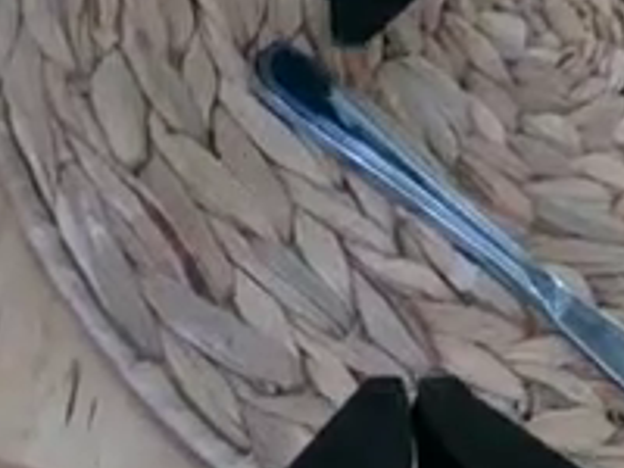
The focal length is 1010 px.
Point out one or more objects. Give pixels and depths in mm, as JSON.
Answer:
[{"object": "silver knife", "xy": [522, 291], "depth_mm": 291}]

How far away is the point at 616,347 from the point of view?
0.297 m

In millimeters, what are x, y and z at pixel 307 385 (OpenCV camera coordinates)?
(-1, 38, 255)

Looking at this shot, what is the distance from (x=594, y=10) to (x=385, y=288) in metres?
0.134

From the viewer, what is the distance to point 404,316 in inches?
10.77

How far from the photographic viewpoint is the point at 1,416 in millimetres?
224

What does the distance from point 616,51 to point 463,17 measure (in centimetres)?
5.7

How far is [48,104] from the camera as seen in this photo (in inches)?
10.16

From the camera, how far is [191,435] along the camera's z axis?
0.784ft

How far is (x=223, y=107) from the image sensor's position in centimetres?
27.7

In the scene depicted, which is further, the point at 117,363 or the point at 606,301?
the point at 606,301

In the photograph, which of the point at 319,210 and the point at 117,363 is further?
the point at 319,210

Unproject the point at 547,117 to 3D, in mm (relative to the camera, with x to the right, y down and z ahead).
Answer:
(74, -36, 320)

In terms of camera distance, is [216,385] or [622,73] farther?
[622,73]

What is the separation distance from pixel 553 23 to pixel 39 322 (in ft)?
0.638

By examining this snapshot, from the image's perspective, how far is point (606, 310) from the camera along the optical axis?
0.988ft

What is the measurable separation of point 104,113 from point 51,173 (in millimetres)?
22

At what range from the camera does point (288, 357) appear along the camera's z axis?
25.6cm
